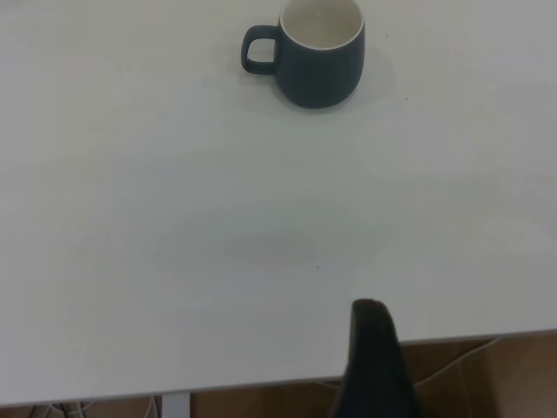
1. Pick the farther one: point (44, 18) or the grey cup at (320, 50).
point (44, 18)
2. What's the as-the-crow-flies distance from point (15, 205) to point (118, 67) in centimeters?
18.6
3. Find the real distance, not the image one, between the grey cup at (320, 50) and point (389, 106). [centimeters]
11.8
